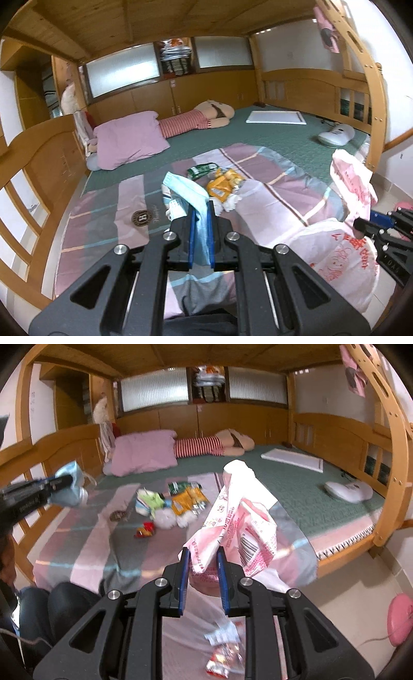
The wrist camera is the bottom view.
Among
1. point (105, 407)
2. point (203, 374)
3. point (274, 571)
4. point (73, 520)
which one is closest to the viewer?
point (274, 571)

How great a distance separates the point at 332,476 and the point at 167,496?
106.2 cm

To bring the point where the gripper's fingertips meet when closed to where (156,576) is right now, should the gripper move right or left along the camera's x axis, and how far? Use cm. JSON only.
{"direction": "left", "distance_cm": 11.7}

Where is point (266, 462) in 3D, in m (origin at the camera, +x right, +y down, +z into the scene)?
(0.434, -0.348, 1.032)

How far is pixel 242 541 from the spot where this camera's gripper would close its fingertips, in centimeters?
3.3

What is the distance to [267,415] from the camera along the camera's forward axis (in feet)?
4.69

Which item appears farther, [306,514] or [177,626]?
[306,514]

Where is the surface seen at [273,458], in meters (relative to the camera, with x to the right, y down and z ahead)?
(0.521, -0.398, 1.080)

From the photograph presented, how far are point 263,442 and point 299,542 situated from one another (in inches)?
60.53

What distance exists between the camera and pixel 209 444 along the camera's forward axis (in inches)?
48.29

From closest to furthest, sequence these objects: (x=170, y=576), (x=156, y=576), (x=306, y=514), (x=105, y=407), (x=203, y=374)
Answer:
(x=170, y=576) → (x=156, y=576) → (x=306, y=514) → (x=105, y=407) → (x=203, y=374)

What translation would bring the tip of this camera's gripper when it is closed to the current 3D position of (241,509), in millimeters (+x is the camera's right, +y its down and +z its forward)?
(30, -38, 3)

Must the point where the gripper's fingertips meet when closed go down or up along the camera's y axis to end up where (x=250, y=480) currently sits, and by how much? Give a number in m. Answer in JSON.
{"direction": "up", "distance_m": 0.065}

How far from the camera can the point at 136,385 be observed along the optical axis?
116.5 cm

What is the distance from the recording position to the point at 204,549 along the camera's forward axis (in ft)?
0.40

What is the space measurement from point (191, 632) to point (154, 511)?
1.200ft

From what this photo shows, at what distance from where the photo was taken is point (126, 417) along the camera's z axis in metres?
1.29

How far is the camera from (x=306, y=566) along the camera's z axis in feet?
1.13

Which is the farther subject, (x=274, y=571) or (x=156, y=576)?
(x=156, y=576)

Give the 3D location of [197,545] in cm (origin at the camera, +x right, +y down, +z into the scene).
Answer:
(-0.6, 2.7, 12.5)

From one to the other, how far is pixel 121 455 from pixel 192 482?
66.6cm

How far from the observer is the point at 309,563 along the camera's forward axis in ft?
1.14

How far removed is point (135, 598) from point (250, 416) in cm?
179.8

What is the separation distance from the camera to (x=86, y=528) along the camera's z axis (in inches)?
20.48

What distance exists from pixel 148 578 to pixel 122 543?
0.17 meters

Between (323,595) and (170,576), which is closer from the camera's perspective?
(170,576)

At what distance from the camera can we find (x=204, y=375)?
1.32 meters
